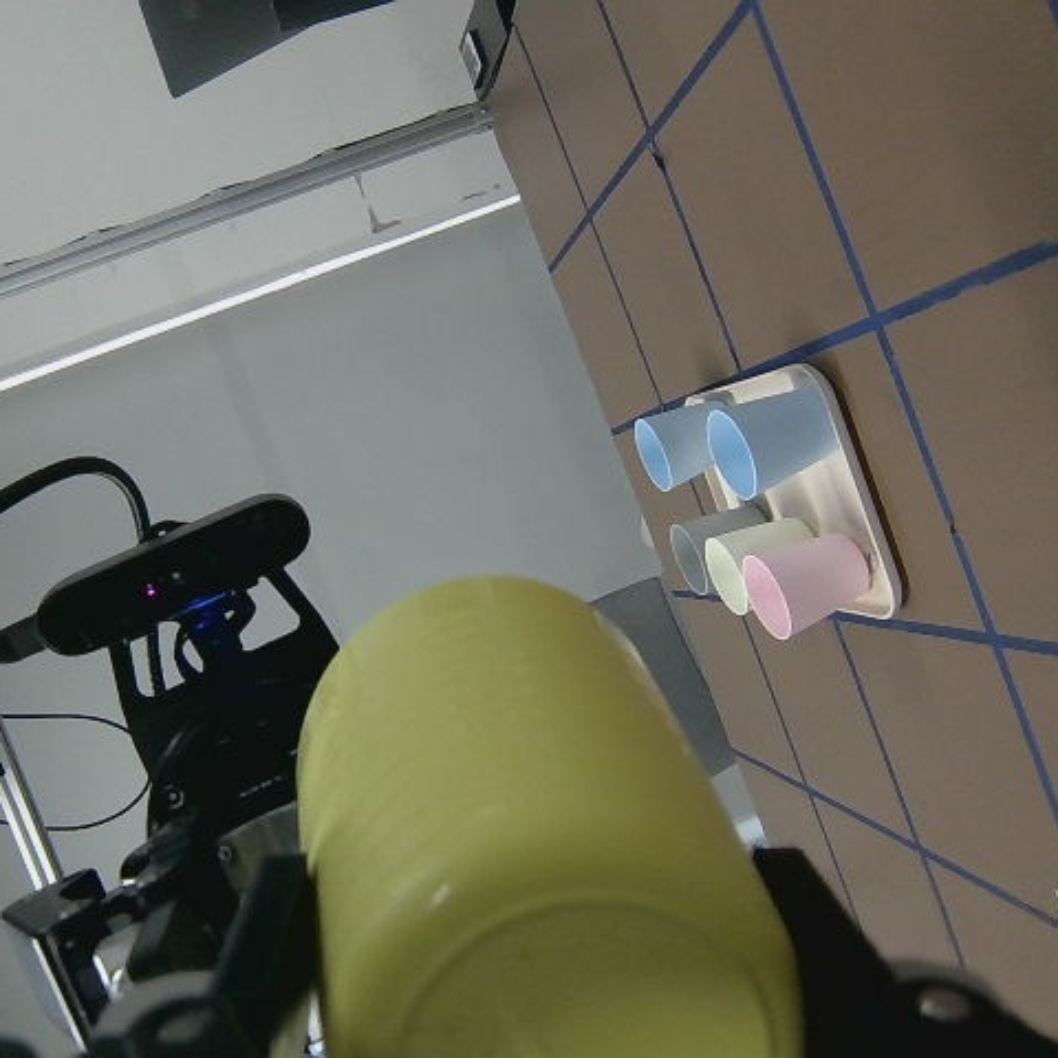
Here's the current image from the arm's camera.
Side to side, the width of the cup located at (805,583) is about 64 millimeters.
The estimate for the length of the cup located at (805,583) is 103 millimeters.
